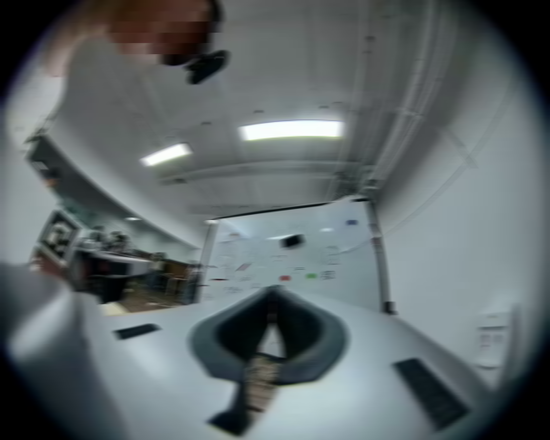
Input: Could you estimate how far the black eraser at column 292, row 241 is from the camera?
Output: It's roughly 0.72 meters from the lens.
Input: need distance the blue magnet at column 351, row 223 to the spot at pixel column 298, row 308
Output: Looks like 0.72 meters.
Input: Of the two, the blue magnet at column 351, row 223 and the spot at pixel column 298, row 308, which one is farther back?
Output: The blue magnet at column 351, row 223 is the more distant one.
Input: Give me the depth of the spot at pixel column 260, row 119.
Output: Roughly 1.85 meters.
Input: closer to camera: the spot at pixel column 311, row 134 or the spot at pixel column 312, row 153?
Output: Pretty sure it's the spot at pixel column 311, row 134.
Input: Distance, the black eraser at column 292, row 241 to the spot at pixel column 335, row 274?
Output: My estimate is 0.28 meters.
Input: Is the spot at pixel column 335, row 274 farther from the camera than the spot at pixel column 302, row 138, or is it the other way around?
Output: My answer is the spot at pixel column 302, row 138.
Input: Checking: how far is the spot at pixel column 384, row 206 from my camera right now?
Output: It's about 2.10 meters away.
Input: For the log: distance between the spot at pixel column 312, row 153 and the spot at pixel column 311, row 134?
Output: Somewhere around 0.77 meters.
